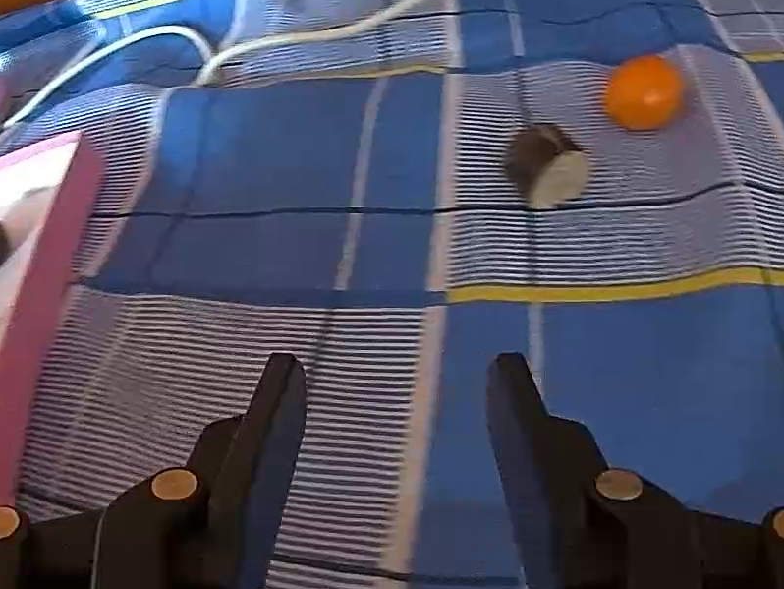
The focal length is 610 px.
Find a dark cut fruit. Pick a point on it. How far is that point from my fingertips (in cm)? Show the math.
Where the fingertips would meet: at (399, 373), depth ≈ 12.9 cm
Dark cut fruit: at (545, 166), depth ≈ 23.6 cm
Ahead = object depth - fingertip depth = 23.6 - 12.9 = 10.7 cm
Right of the fingertips ≈ 5.9 cm
Down from the fingertips ≈ -5.3 cm
Distance = √(ahead² + right² + down²) = √(10.7² + 5.9² + (-5.3)²) = 13.3 cm
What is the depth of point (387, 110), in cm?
31.2
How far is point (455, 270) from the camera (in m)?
0.238
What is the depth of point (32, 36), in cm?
50.5
